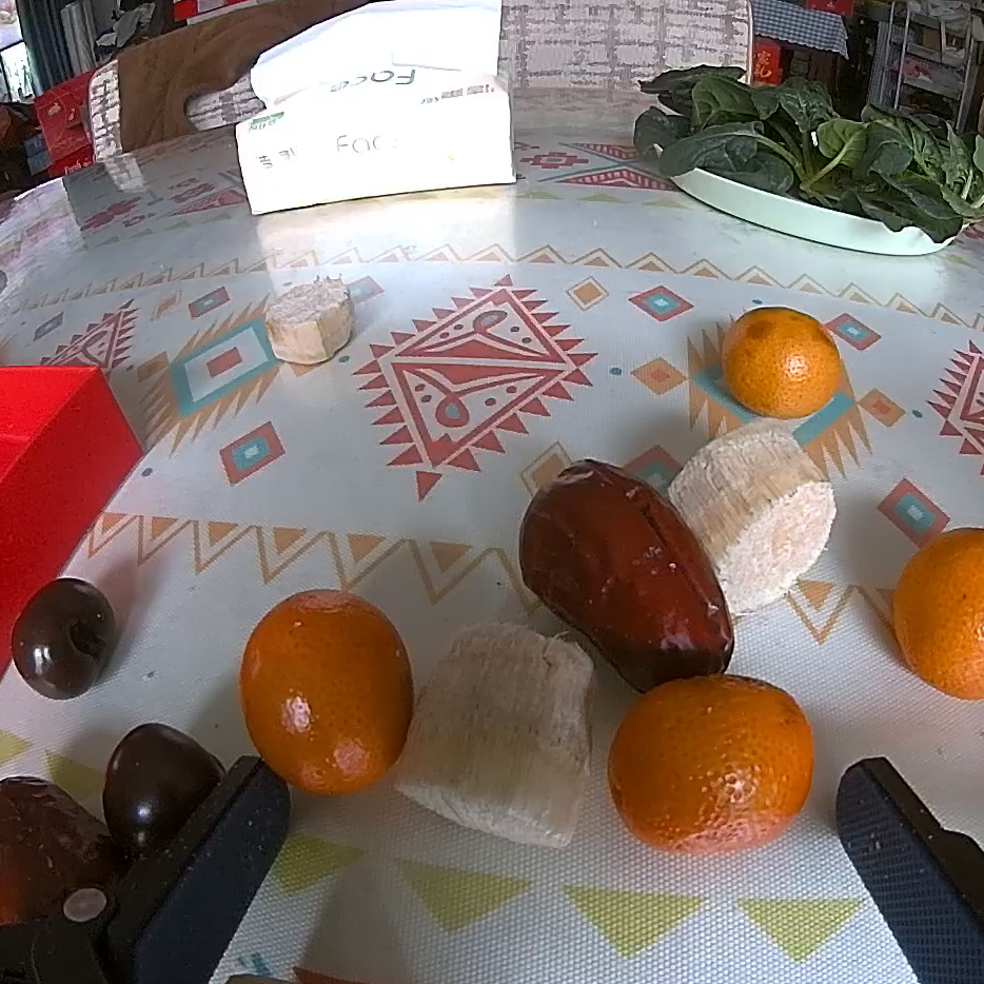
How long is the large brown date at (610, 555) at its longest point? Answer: 4.5 cm.
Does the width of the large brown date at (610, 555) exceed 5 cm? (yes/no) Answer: No.
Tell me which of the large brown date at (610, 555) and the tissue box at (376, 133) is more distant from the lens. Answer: The tissue box.
